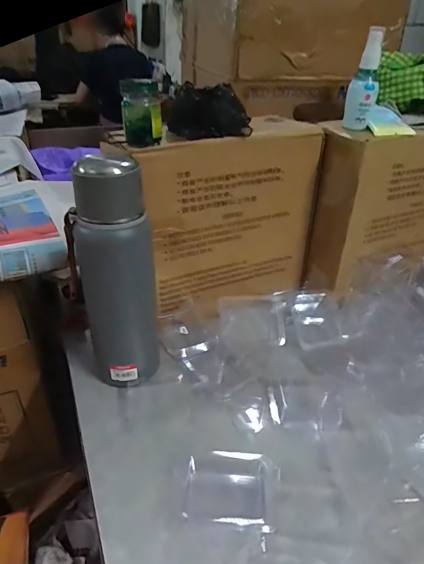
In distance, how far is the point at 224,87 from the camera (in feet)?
1.564

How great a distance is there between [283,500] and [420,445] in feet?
0.574

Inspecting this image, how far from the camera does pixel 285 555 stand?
0.340 metres

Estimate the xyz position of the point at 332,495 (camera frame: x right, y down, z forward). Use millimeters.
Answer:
(118, 209, 386)

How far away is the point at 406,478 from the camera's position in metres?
0.408

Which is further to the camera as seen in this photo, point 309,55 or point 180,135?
point 309,55

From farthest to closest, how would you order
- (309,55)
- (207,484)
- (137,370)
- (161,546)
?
(309,55) → (137,370) → (207,484) → (161,546)

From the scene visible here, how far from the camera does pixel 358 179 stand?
20.97 inches

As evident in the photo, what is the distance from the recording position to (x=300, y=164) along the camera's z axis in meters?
0.551

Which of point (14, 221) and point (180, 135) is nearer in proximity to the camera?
point (180, 135)

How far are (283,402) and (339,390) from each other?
0.260 feet

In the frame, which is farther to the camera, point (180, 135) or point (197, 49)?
point (197, 49)

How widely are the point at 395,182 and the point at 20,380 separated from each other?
2.099 feet

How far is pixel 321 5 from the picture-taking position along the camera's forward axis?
25.10 inches

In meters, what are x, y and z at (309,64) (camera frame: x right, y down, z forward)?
(0.178, -0.396, 0.715)

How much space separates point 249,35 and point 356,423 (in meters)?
0.614

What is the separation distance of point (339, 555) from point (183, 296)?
356 mm

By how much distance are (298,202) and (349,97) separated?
0.155 metres

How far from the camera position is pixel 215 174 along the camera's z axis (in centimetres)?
51.0

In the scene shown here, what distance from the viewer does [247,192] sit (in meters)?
0.533

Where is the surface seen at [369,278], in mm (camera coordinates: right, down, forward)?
(243, -6, 608)

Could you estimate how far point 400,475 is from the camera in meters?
0.410

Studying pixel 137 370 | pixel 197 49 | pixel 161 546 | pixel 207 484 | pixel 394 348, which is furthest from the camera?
pixel 197 49
